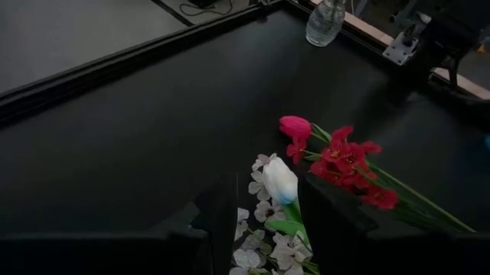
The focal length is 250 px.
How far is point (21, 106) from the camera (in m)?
0.305
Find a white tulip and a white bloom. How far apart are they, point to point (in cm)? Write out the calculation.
White tulip: pixel (279, 179), depth ~ 25.0 cm
White bloom: pixel (268, 212), depth ~ 27.4 cm
Offset in the image plane ~ 4.2 cm
Depth offset = 27.4 - 25.0 = 2.4 cm
Distance = sqrt(offset in the image plane**2 + depth offset**2) = sqrt(4.2**2 + 2.4**2) = 4.8 cm
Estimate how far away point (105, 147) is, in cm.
30.2
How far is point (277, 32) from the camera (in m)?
0.567
